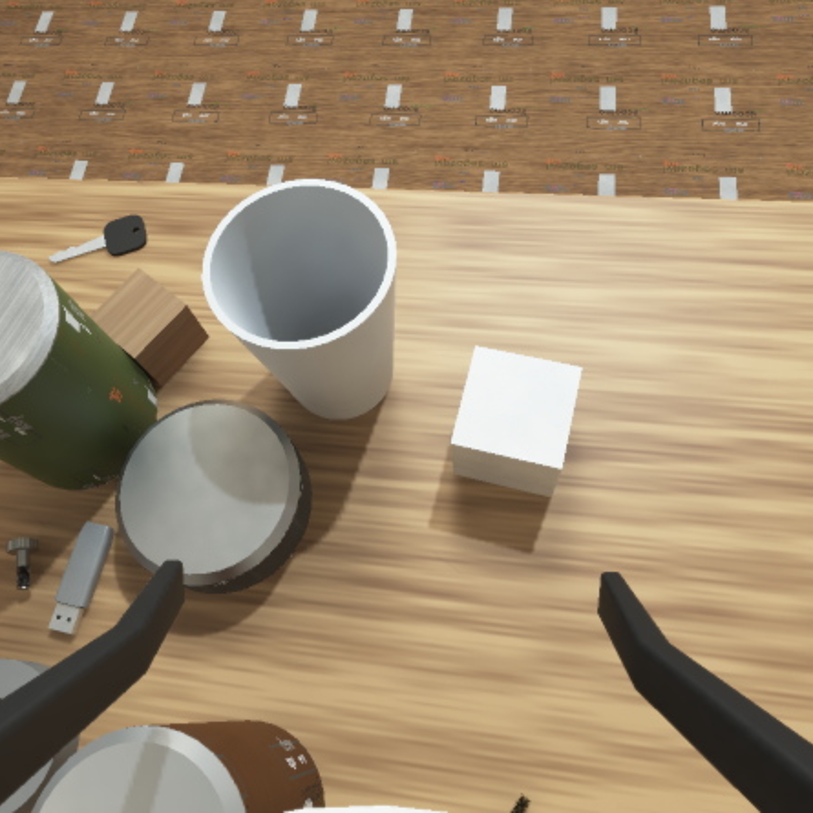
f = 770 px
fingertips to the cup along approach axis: 20 centimetres
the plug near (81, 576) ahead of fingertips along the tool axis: 15 centimetres
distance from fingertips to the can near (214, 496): 17 centimetres
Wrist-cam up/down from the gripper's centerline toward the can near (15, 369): up
